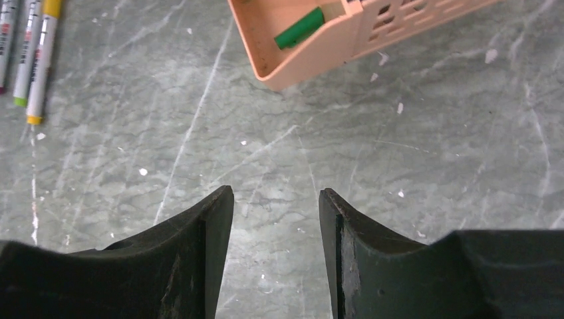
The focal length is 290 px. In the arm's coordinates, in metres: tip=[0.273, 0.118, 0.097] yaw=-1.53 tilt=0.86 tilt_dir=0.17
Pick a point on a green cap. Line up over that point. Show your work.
Green cap: pixel (20, 102)
Where the gripper would land: (298, 178)
Gap right in the picture ≈ -0.259 m
Gap up in the picture ≈ 0.071 m
Picture right, in the arm's axes = (cos(yaw), sin(yaw)) = (cos(-1.53), sin(-1.53)) = (0.041, -0.999)
Picture up, in the arm's axes = (-sin(yaw), cos(yaw)) = (0.999, 0.041)
Move = gap right · picture right + gap up · picture up = -0.259 · (0.041, -0.999) + 0.071 · (0.999, 0.041) = (0.060, 0.262) m
Target = tip + move = (0.273, 0.118) + (0.060, 0.262) = (0.333, 0.380) m
Distance to move = √(0.060² + 0.262²) = 0.269 m
Lined up already (within 0.02 m)? 0.269 ≥ 0.02, so no
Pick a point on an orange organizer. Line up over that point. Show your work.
Orange organizer: pixel (367, 24)
Where the gripper would land: (298, 178)
Gap right in the picture ≈ 0.050 m
Gap up in the picture ≈ 0.096 m
Picture right, in the arm's axes = (cos(yaw), sin(yaw)) = (cos(-1.53), sin(-1.53)) = (0.041, -0.999)
Picture up, in the arm's axes = (-sin(yaw), cos(yaw)) = (0.999, 0.041)
Move = gap right · picture right + gap up · picture up = 0.050 · (0.041, -0.999) + 0.096 · (0.999, 0.041) = (0.098, -0.046) m
Target = tip + move = (0.273, 0.118) + (0.098, -0.046) = (0.371, 0.072) m
Distance to move = √(0.098² + (-0.046)²) = 0.108 m
Lined up already (within 0.02 m)? 0.108 ≥ 0.02, so no
